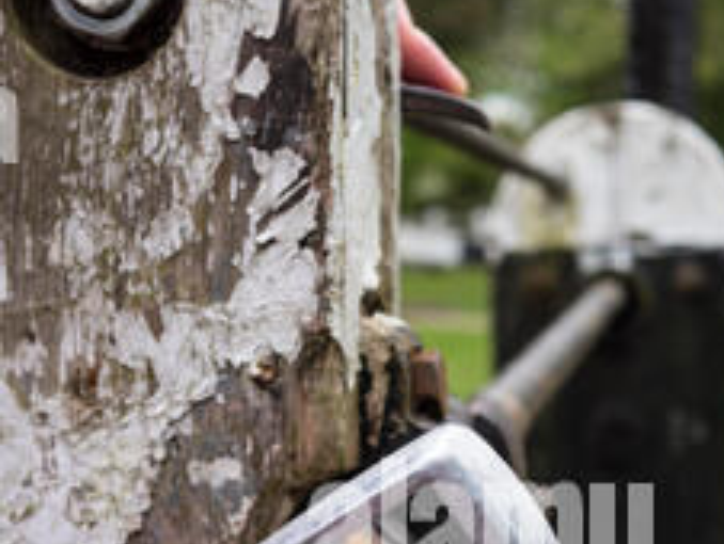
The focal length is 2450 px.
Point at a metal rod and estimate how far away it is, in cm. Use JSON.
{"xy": [552, 360], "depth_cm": 283.1}
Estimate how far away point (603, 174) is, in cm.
413.0
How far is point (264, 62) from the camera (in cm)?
172.7
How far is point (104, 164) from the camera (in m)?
1.740
